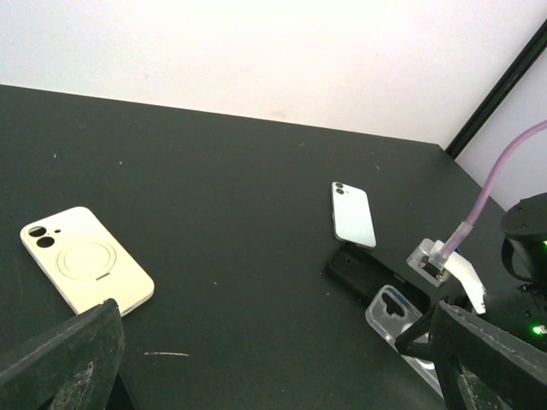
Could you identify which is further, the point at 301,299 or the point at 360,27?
the point at 360,27

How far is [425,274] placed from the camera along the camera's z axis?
0.326 metres

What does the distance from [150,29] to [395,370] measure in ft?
2.018

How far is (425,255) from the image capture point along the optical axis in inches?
12.66

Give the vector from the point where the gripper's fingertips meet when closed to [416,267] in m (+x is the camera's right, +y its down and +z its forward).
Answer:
(0.139, 0.026, 0.232)

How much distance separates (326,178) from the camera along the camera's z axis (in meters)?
0.636

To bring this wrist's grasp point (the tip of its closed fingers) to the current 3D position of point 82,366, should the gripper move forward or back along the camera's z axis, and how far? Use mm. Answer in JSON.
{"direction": "back", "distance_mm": 17}

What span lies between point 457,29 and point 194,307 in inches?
30.12

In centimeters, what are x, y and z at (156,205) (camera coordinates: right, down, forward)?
(-16.1, -0.3, 45.9)

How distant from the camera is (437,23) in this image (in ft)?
2.249

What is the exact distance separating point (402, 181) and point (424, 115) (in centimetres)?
25.7

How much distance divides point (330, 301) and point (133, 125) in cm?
43.1

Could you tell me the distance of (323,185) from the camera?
0.616 m

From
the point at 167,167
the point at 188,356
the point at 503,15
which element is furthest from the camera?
the point at 503,15

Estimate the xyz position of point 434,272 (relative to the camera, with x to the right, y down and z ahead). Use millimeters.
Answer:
(154, 62, 321)

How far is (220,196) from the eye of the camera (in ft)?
1.677

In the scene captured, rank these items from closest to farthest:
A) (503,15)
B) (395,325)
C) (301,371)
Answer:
1. (301,371)
2. (395,325)
3. (503,15)

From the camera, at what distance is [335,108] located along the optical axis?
770 mm

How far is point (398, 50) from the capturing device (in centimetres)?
70.7

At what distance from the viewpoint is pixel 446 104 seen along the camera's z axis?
2.804 feet

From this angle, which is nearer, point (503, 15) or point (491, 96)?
point (503, 15)

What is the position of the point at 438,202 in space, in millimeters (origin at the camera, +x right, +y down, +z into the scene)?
(346, -12, 703)

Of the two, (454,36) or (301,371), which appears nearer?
(301,371)

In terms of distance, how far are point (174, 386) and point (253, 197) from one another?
29.4cm

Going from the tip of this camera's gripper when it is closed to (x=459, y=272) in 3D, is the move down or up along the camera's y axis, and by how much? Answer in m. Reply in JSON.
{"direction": "down", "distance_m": 0.028}

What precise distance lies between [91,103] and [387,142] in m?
0.659

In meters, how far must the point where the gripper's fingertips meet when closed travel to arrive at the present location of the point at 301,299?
0.337
